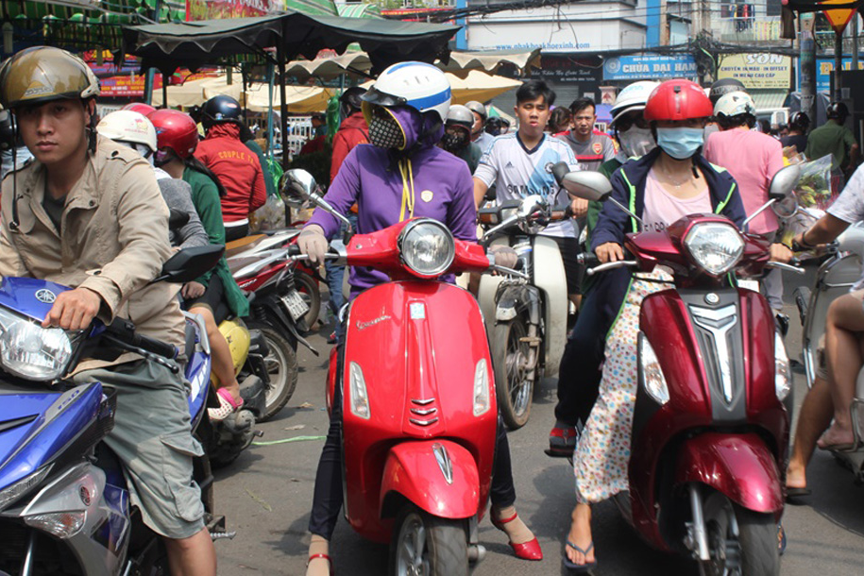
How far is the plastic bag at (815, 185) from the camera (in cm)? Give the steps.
Edge pixels: (823, 156), (823, 208)
True span ≈ 26.1 cm
Span in pixels = 208 - 156 = 52 px
Focal length ≈ 1000 px
Distance = focal length * true span / span in pixels = 1000 * 26.1 / 52 = 501.9 cm
